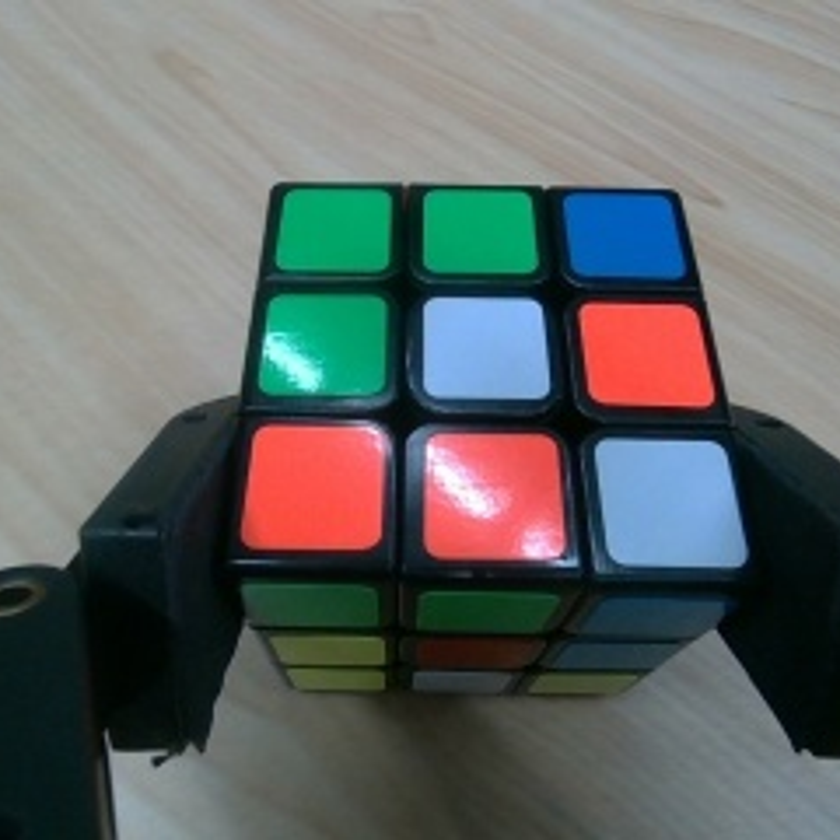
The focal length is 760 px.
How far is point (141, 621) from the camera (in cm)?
6.7
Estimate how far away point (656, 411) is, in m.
0.08
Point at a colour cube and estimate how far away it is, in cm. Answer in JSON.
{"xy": [491, 533], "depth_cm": 7.5}
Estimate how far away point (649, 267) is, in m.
0.09
